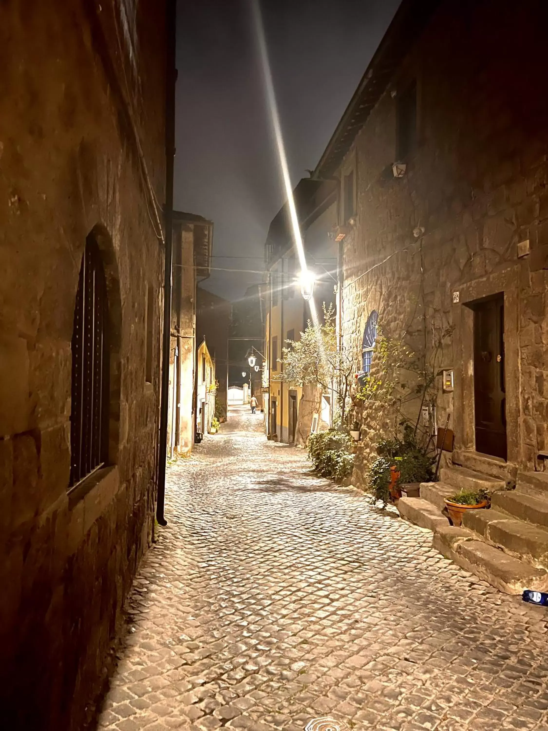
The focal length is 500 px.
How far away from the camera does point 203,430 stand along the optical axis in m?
24.6

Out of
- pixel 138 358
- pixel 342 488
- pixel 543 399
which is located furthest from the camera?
pixel 342 488

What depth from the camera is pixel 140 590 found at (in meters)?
4.30

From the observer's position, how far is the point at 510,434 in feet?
18.8

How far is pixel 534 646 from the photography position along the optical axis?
3266mm

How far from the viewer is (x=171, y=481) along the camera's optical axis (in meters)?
10.5

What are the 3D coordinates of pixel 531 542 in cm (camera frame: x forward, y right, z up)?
(422, 216, -148)

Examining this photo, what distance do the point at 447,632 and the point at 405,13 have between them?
8725mm

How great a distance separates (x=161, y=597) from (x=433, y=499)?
385 centimetres

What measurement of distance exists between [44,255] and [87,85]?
1011 mm

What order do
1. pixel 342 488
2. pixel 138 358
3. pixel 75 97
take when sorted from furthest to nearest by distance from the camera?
pixel 342 488
pixel 138 358
pixel 75 97

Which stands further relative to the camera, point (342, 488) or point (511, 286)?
point (342, 488)

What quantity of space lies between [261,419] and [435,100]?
31.4m

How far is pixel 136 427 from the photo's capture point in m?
4.42

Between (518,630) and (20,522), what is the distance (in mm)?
3448

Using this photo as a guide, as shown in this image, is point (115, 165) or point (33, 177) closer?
point (33, 177)

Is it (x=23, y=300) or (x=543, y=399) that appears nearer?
(x=23, y=300)

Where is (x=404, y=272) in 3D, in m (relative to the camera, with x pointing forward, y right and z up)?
(8.61, 2.23, 1.59)

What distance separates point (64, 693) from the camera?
6.80ft

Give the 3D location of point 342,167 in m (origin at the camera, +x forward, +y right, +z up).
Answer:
(13.12, 1.79, 5.16)

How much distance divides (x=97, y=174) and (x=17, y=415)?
1406mm

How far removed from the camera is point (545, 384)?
5203mm

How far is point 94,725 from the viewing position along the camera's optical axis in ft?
8.10
